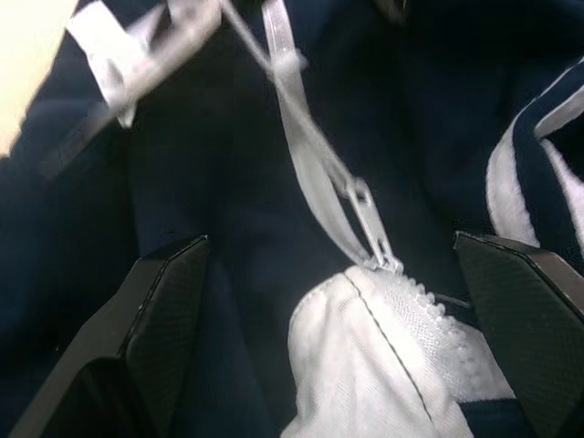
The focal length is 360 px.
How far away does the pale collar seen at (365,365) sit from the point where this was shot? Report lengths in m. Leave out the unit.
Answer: 0.081
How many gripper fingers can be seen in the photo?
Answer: Two
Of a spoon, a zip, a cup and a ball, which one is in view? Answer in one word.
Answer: Zip
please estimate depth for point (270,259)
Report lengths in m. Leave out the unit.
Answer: 0.104
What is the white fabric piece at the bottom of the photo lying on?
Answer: Dark navy fabric
